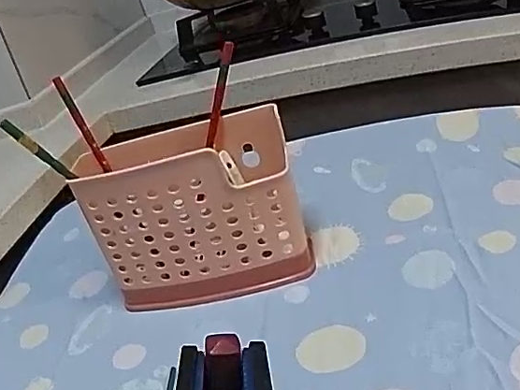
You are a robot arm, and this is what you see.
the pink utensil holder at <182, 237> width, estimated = 18.0 cm
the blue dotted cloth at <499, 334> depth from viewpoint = 38.1 cm
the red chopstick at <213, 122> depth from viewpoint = 49.6 cm
